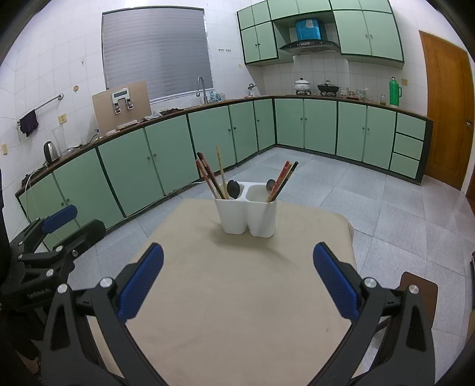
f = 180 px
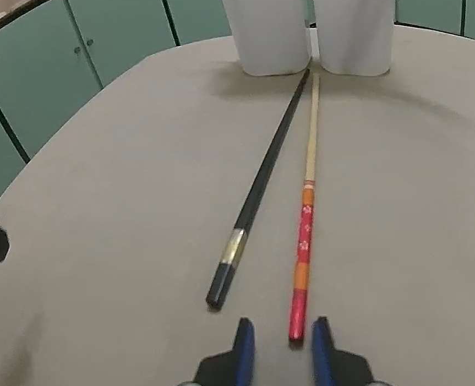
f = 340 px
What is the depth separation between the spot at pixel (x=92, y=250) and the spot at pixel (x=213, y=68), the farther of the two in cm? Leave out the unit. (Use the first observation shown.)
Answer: 94.5
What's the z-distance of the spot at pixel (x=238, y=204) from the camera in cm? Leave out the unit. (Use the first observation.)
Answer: 41.5
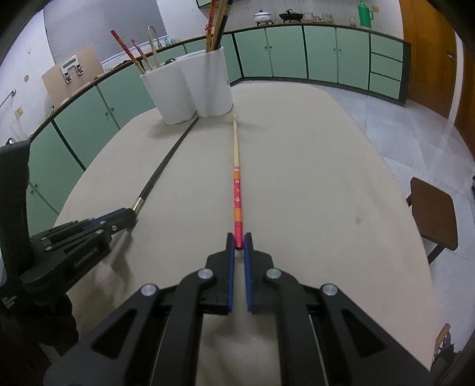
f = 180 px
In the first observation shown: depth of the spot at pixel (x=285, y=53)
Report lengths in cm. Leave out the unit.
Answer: 203.1
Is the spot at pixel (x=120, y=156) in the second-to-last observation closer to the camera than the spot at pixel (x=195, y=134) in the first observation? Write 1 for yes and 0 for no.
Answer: 1
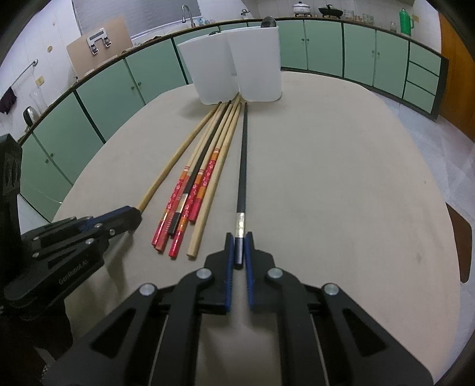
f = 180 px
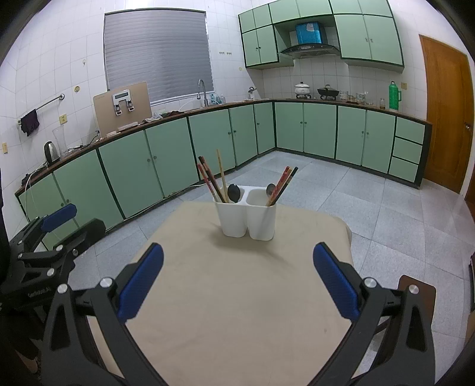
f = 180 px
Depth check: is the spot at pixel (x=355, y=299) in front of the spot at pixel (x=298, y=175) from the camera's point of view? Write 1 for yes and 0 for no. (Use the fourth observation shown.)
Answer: 1
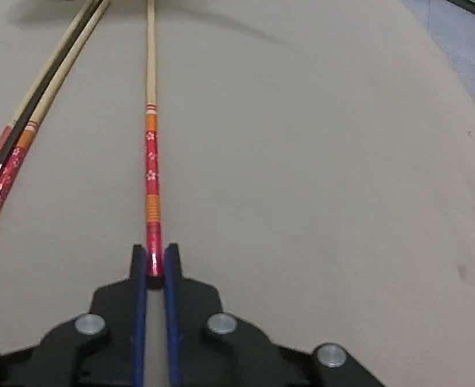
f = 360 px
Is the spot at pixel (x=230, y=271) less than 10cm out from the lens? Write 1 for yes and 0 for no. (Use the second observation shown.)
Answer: 0
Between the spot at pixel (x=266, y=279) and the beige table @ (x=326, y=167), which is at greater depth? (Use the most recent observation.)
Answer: beige table @ (x=326, y=167)
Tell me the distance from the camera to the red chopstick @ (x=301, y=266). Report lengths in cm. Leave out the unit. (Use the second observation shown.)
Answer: 14.1
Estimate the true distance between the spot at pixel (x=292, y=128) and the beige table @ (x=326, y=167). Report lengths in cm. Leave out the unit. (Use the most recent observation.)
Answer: 2.7
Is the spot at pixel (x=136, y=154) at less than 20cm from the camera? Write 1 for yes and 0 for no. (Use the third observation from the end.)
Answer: 0
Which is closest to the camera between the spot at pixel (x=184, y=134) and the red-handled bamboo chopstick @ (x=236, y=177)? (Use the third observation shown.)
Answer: red-handled bamboo chopstick @ (x=236, y=177)
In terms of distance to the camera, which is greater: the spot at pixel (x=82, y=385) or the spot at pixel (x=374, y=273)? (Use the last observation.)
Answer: spot at pixel (x=374, y=273)
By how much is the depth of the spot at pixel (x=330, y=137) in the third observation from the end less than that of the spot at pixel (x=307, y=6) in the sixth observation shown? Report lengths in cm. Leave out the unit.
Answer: 7.5
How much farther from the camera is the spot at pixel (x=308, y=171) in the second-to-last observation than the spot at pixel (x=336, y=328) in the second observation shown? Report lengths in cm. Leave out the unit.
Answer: 183.9
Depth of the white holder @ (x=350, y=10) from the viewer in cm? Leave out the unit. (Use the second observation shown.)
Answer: 23.7
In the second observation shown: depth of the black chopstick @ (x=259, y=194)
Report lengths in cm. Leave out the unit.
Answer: 18.3
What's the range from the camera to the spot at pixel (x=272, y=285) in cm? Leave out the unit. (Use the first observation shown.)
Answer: 34.3
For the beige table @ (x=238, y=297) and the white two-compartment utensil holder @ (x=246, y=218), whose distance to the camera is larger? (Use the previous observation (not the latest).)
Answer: white two-compartment utensil holder
